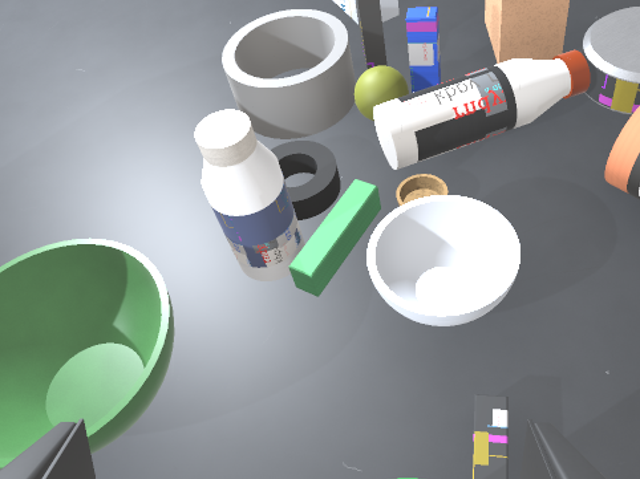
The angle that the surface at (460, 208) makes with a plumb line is 11 degrees.
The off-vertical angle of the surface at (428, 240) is 35 degrees.
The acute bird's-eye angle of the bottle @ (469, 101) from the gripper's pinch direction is 19 degrees.
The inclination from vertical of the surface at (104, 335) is 44 degrees.
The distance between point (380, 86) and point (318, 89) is 4.4cm.
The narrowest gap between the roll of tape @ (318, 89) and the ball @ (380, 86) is 0.8cm.
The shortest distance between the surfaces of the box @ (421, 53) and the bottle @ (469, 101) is 1.9cm.
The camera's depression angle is 50 degrees.
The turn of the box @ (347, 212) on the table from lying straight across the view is 57 degrees.
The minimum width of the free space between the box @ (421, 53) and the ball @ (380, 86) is 0.5cm.
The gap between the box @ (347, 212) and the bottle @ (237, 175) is 0.8cm.
